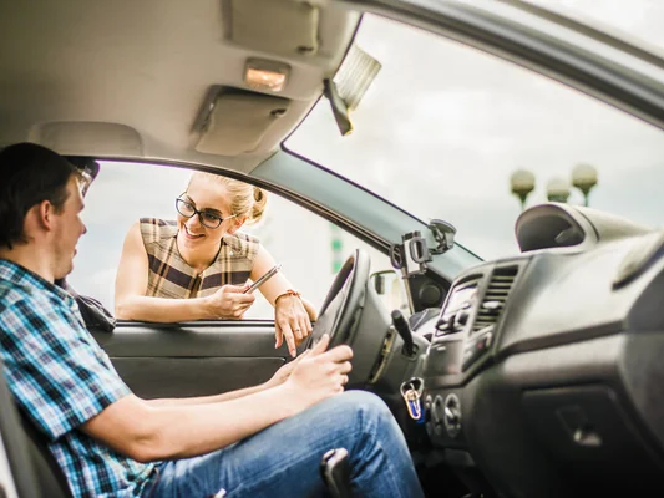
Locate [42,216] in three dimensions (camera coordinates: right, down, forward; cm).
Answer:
(-56, -6, 146)

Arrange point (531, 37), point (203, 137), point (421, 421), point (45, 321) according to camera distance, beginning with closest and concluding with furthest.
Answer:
point (531, 37), point (45, 321), point (421, 421), point (203, 137)

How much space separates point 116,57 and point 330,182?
0.88m

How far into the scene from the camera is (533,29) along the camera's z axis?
1117 millimetres

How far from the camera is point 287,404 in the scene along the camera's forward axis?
60.3 inches

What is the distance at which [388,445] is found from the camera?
1528 millimetres

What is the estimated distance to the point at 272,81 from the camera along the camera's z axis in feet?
6.47

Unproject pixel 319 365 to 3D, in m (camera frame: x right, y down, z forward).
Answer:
(-0.03, 0.24, 1.57)

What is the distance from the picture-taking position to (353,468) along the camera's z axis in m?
1.52

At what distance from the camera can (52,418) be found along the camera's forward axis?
4.23 ft

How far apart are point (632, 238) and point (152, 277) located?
178 centimetres

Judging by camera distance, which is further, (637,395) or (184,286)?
(184,286)

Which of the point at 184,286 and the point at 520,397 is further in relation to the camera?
the point at 184,286

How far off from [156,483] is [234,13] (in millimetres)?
976

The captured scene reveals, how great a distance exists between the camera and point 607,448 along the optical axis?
1296mm

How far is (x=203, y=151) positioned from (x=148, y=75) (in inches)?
20.2

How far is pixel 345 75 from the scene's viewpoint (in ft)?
6.21

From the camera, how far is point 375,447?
1512 millimetres

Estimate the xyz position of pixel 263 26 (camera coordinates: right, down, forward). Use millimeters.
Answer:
(-147, -478, 1644)

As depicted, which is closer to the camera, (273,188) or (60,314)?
(60,314)

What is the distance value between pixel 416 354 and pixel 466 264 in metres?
0.61

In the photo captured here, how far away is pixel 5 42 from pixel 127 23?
31 centimetres

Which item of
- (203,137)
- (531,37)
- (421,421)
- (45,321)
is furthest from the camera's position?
(203,137)
